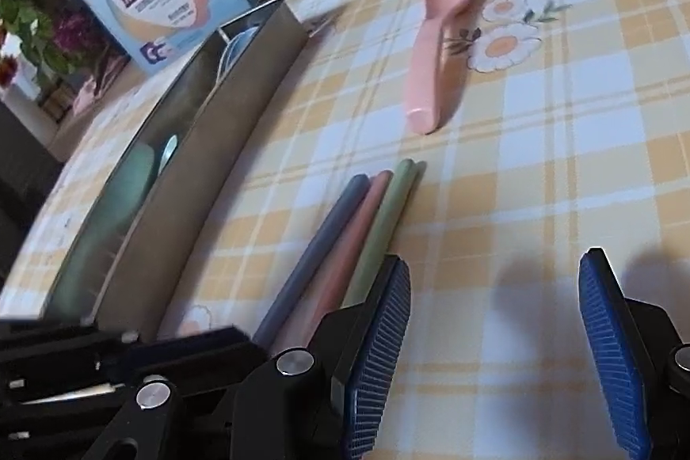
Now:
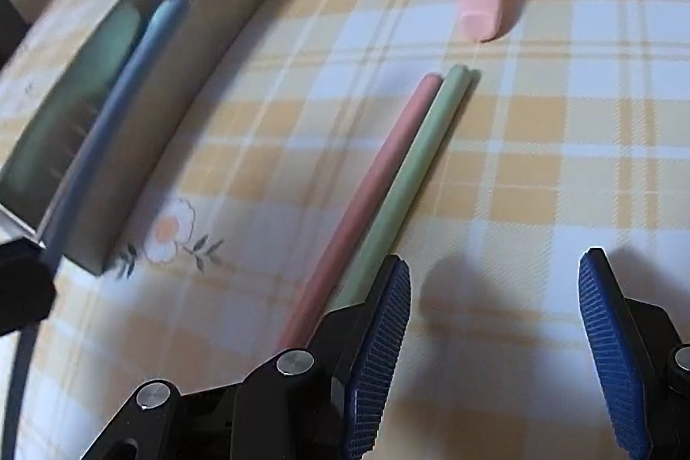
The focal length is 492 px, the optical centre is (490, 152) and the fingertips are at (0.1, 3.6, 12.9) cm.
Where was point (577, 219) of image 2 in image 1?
[507, 279]
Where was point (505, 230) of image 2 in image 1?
[448, 297]
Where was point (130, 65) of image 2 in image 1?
[149, 194]
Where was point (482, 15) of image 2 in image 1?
[422, 111]
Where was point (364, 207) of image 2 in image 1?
[335, 289]
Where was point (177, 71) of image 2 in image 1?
[187, 197]
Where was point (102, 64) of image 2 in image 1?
[126, 196]
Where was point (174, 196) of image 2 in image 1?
[194, 304]
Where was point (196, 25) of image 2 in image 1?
[197, 155]
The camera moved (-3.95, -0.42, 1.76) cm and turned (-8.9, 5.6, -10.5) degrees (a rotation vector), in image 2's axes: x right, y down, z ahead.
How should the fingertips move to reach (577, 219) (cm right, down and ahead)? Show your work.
In image 1: (507, 279)
Lens distortion: small
Without the rotation = (507, 279) rotated by (8.9, -5.6, 10.5) degrees = (443, 197)
Shift in x = 443 - 577 = -134 px
Pixels from centre = 443 - 490 = -47 px
Depth = (focal length × move right - pixels from centre × move ahead) / shift = (492 × (-3.95) - (-47) × 1.76) / (-134) = (-1943.4 - (-82.72)) / (-134) = -1860.68 / (-134) = 13.9 cm
Right of the camera = (x - centre x) × depth / focal length = (577 - 490) × 13.9 / 492 = 2.5 cm
Down from the camera = (y - centre y) × depth / focal length = (219 - 152) × 13.9 / 492 = 1.9 cm
From the fingertips = (right, down, depth) - fingertips = (2.5, 1.9, 13.9) - (0.1, 3.6, 12.9) = (2.4, -1.7, 1.0) cm
Would closing now pinch that exact spot? maybe
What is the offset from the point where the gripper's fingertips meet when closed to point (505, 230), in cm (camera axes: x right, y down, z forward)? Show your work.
In image 1: (448, 297)
Lens distortion: small
Without the rotation = (448, 297) rotated by (8.9, -5.6, 10.5) degrees = (383, 205)
Shift in x = 383 - 505 = -122 px
Pixels from centre = 383 - 490 = -107 px
Depth = (focal length × move right - pixels from centre × move ahead) / shift = (492 × (-3.95) - (-107) × 1.76) / (-122) = (-1943.4 - (-188.32)) / (-122) = -1755.08 / (-122) = 14.4 cm
Right of the camera = (x - centre x) × depth / focal length = (505 - 490) × 14.4 / 492 = 0.4 cm
Down from the camera = (y - centre y) × depth / focal length = (230 - 152) × 14.4 / 492 = 2.3 cm
From the fingertips = (right, down, depth) - fingertips = (0.4, 2.3, 14.4) - (0.1, 3.6, 12.9) = (0.3, -1.3, 1.5) cm
Would closing now pinch that exact spot? no
